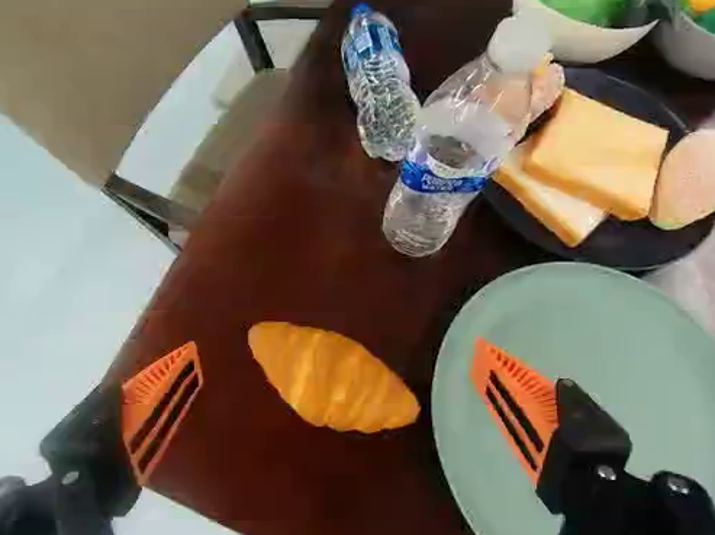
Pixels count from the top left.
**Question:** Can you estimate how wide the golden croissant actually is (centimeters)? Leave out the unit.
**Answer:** 6.7

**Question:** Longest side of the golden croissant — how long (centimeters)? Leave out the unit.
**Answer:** 13.0

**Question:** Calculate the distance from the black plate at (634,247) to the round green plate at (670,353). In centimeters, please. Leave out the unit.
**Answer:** 10.0

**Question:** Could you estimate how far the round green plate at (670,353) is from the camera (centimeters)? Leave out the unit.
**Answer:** 29.1

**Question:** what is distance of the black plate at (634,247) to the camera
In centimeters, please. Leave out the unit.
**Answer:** 32.6

